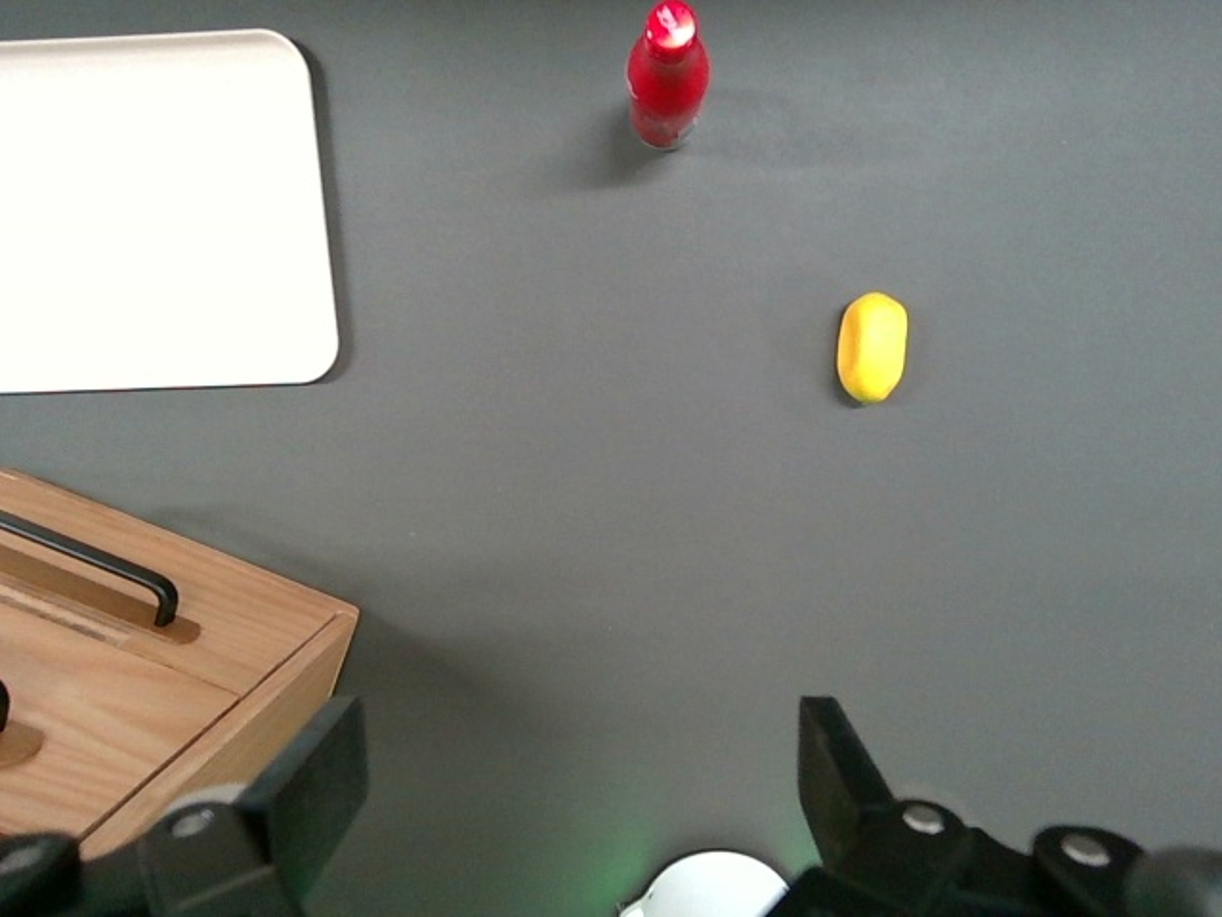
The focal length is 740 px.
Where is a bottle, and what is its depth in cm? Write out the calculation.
Pixel: (669, 62)
Edges: (627, 74), (709, 74)
Apparent span = 709 − 627 = 82 px
Actual span ≈ 4.9 cm
Distance = focal length × actual span ÷ apparent span = 740 × 4.9 ÷ 82 = 44.2 cm
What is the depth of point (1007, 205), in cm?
56.7
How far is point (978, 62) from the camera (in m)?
0.548
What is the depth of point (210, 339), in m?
0.601
